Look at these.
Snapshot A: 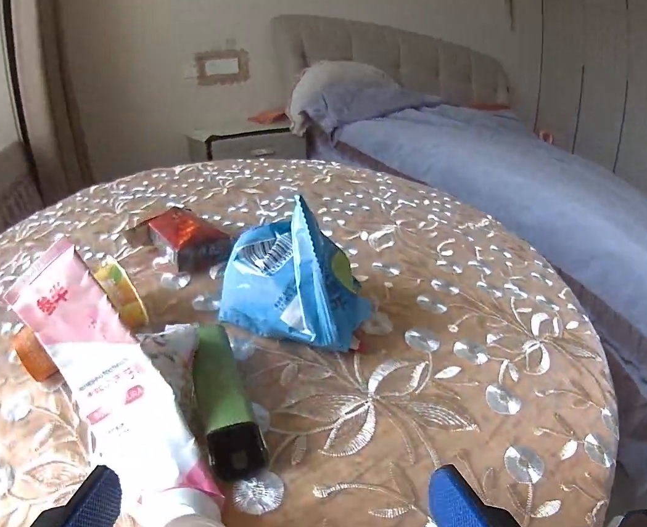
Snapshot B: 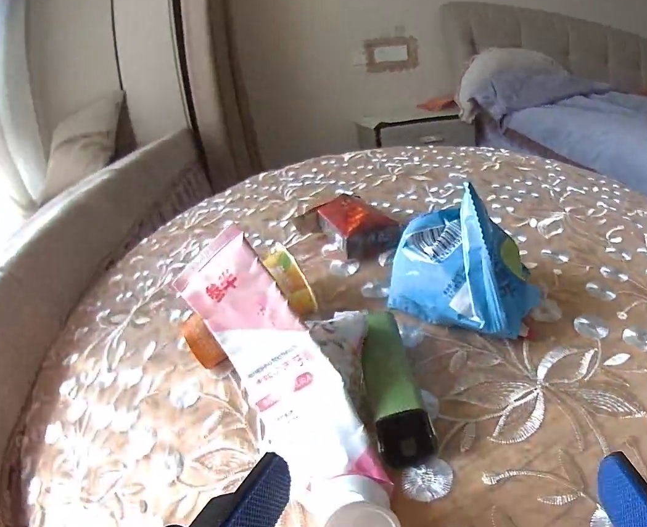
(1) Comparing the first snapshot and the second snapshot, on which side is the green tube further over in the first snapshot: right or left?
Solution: left
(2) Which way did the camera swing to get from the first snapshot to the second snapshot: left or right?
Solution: left
